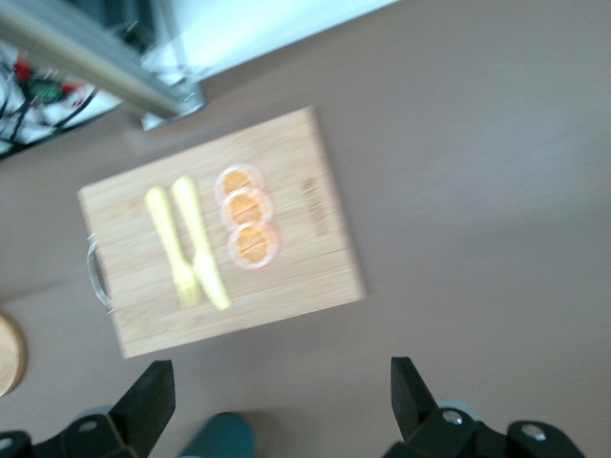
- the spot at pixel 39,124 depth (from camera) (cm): 50.4
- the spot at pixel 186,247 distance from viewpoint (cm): 46.0
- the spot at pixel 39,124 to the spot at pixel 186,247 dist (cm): 27.8
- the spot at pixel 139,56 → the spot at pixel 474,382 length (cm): 58.0
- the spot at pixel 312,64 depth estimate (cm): 45.3
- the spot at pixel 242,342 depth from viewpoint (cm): 47.6
